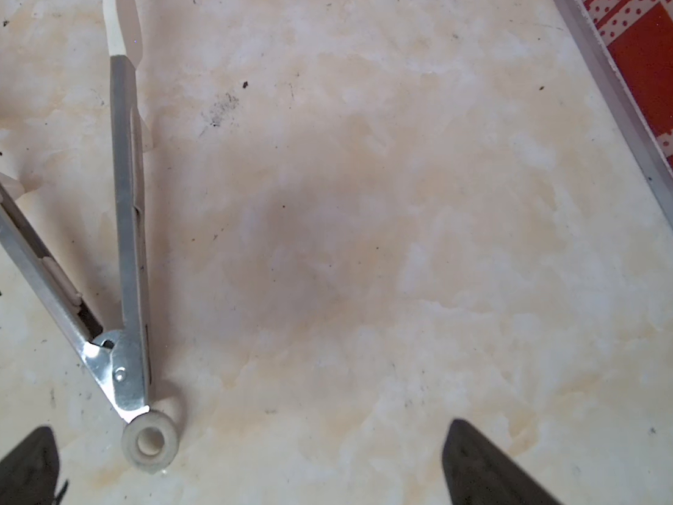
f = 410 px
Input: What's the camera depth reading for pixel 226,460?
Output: approximately 7.1 inches
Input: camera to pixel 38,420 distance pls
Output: approximately 6.5 inches
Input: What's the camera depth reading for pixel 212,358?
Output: approximately 7.3 inches
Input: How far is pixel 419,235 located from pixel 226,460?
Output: approximately 5.2 inches
